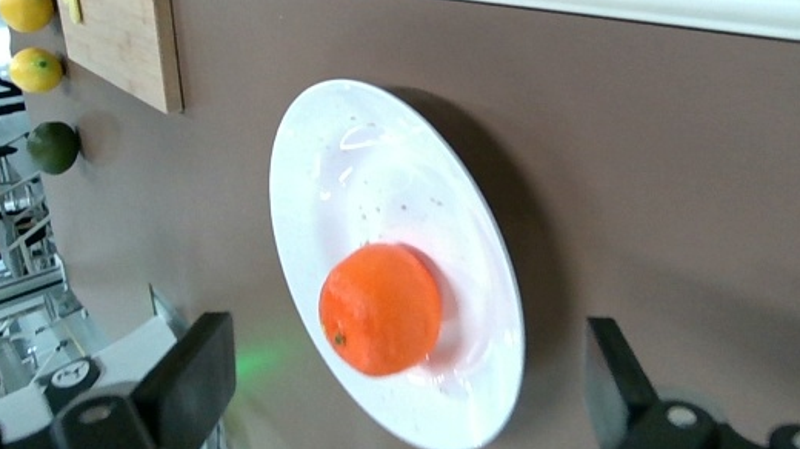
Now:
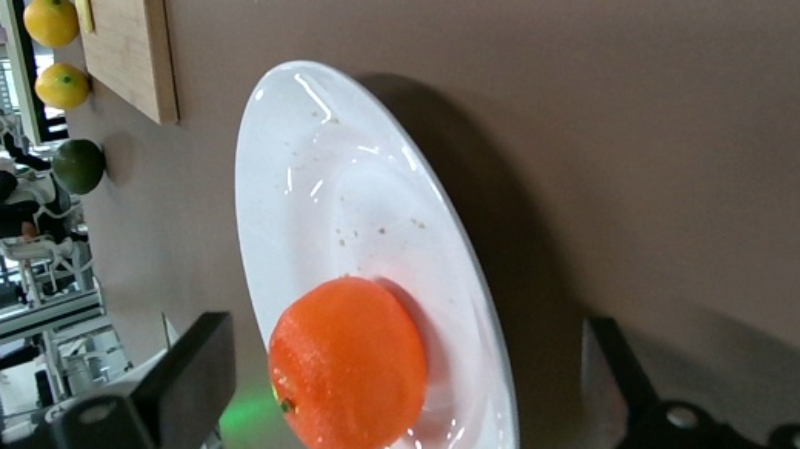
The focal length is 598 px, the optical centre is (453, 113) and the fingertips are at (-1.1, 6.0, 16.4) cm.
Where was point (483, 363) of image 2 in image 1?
[488, 302]
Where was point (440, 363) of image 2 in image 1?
[452, 305]
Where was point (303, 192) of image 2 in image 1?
[332, 178]
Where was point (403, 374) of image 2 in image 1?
[427, 313]
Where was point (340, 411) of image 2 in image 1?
[384, 340]
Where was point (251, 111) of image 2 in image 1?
[292, 114]
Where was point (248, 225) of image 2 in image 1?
[279, 206]
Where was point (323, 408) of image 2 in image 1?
[372, 338]
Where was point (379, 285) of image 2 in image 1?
[401, 248]
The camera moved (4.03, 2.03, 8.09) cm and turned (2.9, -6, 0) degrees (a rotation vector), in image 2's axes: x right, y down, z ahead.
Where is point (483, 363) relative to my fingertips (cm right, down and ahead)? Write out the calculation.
Same point in image 1: (488, 302)
Lens distortion: small
Corrected for the turn = (488, 302) rotated by (-2.9, 6, 0) degrees = (553, 338)
Disparity in x = 553 - 483 = 70 px
Pixels from centre = 553 - 453 = 100 px
Depth = (focal length * move right - pixels from centre * move ahead) / disparity = (598 * 4.03 - 100 * 8.09) / 70 = (2409.94 - 809) / 70 = 1600.94 / 70 = 22.9 cm
Right of the camera = (x - centre x) * depth / focal length = (483 - 453) * 22.9 / 598 = 1.1 cm
Down from the camera = (y - centre y) * depth / focal length = (363 - 113) * 22.9 / 598 = 9.6 cm
From the fingertips = (right, down, depth) - fingertips = (1.1, 9.6, 22.9) - (-1.1, 6.0, 16.4) = (2.2, 3.6, 6.5) cm
Would the fingertips close on that exact spot? no
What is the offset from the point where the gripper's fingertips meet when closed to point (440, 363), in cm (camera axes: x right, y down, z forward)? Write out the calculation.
Same point in image 1: (452, 305)
Lens distortion: small
Corrected for the turn = (452, 305) rotated by (-2.9, 6, 0) degrees = (515, 340)
Disparity in x = 515 - 440 = 75 px
Pixels from centre = 515 - 453 = 62 px
Depth = (focal length * move right - pixels from centre * move ahead) / disparity = (598 * 4.03 - 62 * 8.09) / 75 = (2409.94 - 501.58) / 75 = 1908.36 / 75 = 25.4 cm
Right of the camera = (x - centre x) * depth / focal length = (440 - 453) * 25.4 / 598 = -0.6 cm
Down from the camera = (y - centre y) * depth / focal length = (363 - 113) * 25.4 / 598 = 10.6 cm
From the fingertips = (right, down, depth) - fingertips = (-0.6, 10.6, 25.4) - (-1.1, 6.0, 16.4) = (0.5, 4.6, 9.0) cm
Would the fingertips close on that exact spot? no
